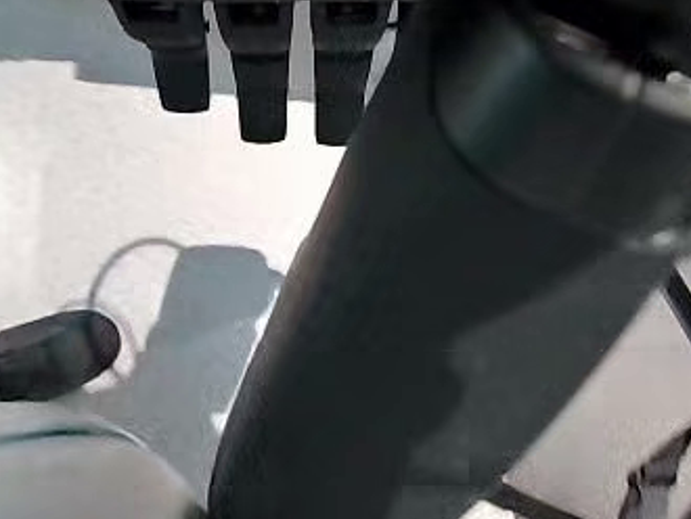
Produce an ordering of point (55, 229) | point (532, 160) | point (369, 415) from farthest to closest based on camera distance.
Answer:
point (55, 229) → point (369, 415) → point (532, 160)

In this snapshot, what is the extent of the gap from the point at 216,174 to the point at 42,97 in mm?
179

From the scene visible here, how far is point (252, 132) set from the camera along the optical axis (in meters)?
0.18

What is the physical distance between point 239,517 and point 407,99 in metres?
0.07

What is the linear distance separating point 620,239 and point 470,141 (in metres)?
0.02

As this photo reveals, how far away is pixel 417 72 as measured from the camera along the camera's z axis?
0.06 meters

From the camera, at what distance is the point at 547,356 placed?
0.07 metres

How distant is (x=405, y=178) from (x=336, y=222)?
0.01 meters

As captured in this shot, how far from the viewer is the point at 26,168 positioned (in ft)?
1.86

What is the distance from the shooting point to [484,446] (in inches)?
3.10

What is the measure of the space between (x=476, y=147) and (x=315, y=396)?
3.8 centimetres

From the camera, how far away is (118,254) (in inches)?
23.47

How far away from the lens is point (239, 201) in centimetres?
64.5

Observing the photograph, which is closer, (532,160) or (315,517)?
(532,160)

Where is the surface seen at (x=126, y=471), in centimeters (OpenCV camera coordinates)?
(-3.7, 3.6, 10.8)

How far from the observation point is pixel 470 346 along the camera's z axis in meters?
0.07

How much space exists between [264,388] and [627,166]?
5.3 centimetres

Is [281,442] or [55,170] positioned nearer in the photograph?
[281,442]

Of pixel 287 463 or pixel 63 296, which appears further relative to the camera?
pixel 63 296

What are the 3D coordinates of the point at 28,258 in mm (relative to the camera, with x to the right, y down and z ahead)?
(-289, -1, 565)

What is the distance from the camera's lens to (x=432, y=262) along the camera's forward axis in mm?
64

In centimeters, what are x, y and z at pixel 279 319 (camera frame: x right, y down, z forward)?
(-0.9, 0.8, 8.4)

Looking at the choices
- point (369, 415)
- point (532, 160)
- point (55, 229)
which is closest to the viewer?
point (532, 160)
